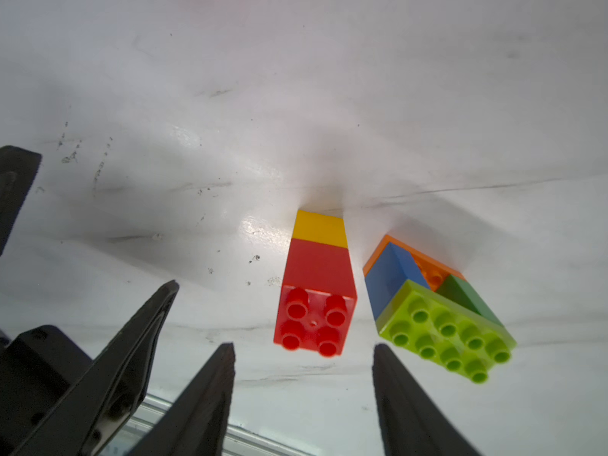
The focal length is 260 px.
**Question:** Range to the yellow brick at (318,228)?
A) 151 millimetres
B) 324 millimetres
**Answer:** A

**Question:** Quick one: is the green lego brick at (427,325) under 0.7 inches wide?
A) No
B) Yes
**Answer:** A

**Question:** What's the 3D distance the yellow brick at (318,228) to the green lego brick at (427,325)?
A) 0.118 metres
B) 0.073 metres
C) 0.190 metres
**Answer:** B

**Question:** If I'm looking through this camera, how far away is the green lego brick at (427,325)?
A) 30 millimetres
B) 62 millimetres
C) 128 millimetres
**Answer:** C

